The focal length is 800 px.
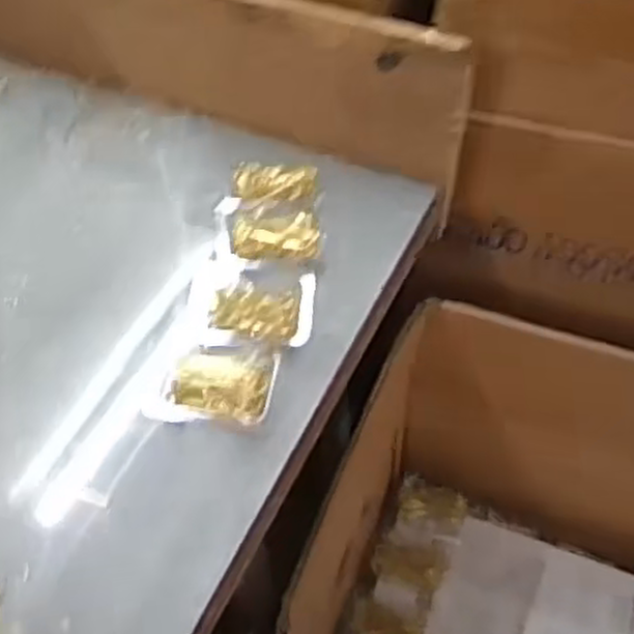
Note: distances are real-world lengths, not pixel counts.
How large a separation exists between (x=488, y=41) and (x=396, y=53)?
20.2 centimetres

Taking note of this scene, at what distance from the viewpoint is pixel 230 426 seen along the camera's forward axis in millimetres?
553

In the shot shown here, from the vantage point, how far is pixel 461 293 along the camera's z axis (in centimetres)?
84.1

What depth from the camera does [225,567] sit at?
51.4 cm

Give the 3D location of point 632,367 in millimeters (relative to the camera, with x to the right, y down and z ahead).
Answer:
(272, 42, 739)

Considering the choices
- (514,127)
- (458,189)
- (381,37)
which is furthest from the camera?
(458,189)

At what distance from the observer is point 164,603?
0.50 metres

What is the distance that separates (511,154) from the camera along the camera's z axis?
719 mm

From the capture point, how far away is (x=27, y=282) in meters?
0.65

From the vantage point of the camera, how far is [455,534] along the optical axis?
3.003ft

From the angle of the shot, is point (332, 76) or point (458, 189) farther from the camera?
point (458, 189)

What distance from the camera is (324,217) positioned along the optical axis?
27.09 inches

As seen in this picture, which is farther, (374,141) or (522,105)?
(522,105)

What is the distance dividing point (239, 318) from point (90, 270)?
0.485ft

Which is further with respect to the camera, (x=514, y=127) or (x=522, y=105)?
(x=522, y=105)

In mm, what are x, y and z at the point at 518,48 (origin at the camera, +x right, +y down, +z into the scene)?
(191, -258, 780)

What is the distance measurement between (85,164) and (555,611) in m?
0.67

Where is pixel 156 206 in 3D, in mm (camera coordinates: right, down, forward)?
(-144, -100, 709)

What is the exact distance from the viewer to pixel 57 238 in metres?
0.69

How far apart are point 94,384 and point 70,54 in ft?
1.38

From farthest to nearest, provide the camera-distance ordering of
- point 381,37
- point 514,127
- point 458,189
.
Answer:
point 458,189
point 514,127
point 381,37

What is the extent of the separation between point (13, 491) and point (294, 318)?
9.26 inches

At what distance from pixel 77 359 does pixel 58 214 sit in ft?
0.54
